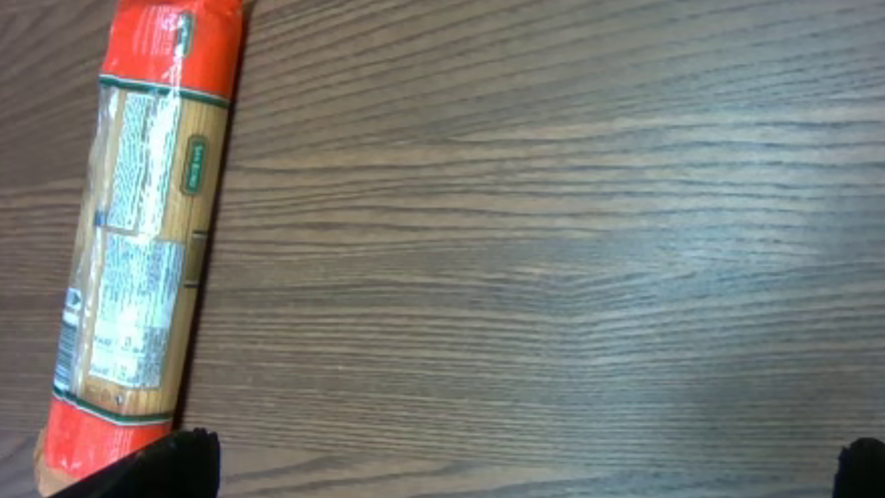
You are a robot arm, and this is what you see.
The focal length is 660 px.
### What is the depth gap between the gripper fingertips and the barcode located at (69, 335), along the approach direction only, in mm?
Around 239 millimetres.

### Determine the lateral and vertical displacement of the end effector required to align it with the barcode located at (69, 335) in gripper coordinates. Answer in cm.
Left by 26.4 centimetres / down by 13.9 centimetres.

